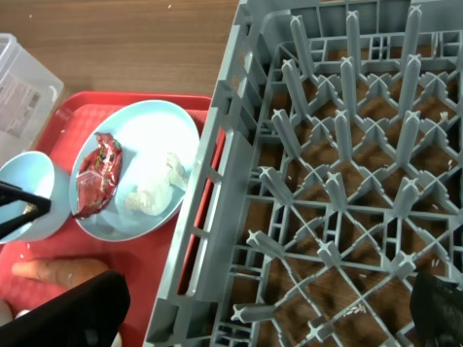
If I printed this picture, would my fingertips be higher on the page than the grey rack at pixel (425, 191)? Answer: No.
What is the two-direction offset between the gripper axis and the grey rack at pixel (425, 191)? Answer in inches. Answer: Right: 5.4 in, then down: 2.3 in.
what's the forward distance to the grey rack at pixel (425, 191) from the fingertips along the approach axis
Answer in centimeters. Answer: 17.0 cm.
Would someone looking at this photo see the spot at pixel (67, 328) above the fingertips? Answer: No.
